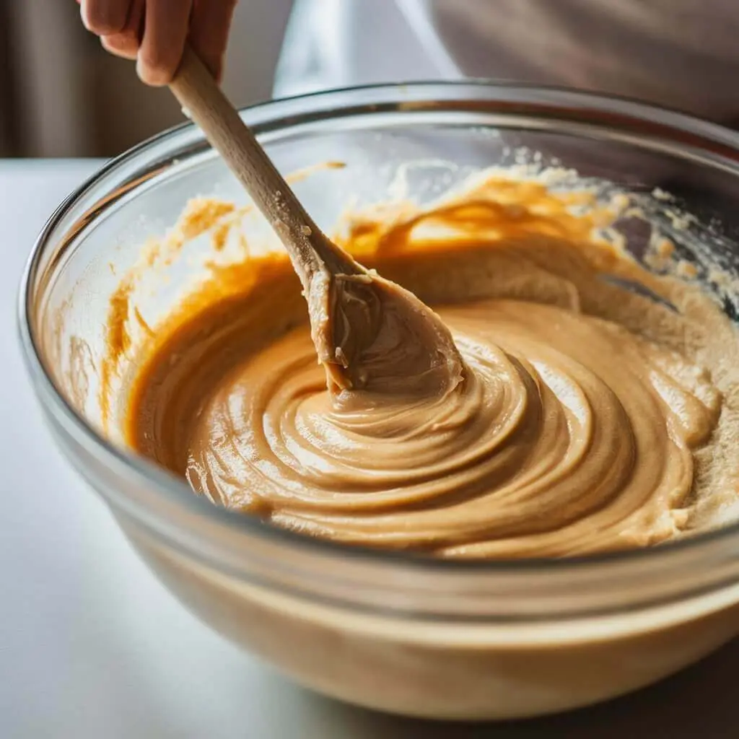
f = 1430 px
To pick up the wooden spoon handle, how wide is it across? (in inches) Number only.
0.6
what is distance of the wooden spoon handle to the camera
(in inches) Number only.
22.1
